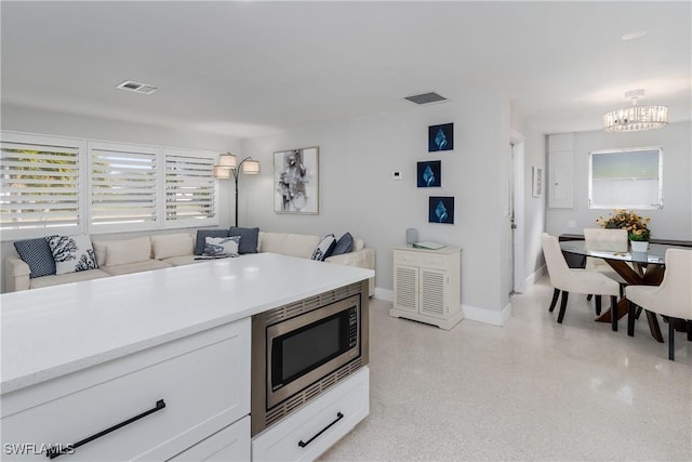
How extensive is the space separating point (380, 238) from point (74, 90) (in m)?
3.70

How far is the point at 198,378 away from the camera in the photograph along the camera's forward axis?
4.07ft

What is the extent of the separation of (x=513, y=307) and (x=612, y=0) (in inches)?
132

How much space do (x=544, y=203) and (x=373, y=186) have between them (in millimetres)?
3290

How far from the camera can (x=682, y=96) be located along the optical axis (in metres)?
3.86

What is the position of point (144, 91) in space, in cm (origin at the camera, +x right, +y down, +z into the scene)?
(-204, -141, 368)

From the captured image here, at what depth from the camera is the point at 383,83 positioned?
346cm

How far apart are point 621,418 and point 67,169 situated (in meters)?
6.10

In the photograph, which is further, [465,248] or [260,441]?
[465,248]

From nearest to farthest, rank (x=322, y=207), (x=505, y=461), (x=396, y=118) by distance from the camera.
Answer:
(x=505, y=461) < (x=396, y=118) < (x=322, y=207)

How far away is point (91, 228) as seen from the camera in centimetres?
488

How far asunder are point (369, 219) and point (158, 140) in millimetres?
3432

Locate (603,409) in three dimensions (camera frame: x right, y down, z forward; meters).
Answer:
(1.63, 1.13, 2.30)

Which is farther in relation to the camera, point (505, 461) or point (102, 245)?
point (102, 245)

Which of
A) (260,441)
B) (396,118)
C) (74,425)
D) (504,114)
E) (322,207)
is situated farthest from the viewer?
(322,207)

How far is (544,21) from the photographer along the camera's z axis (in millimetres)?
2244

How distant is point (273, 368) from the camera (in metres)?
1.52

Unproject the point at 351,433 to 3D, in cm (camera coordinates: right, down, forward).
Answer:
(3, 115, 207)

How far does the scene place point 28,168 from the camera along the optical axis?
4.36m

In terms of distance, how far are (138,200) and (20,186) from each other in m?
1.32

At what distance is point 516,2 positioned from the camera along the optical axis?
2043mm

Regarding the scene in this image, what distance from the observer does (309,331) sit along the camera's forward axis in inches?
66.6

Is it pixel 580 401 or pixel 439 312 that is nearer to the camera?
pixel 580 401
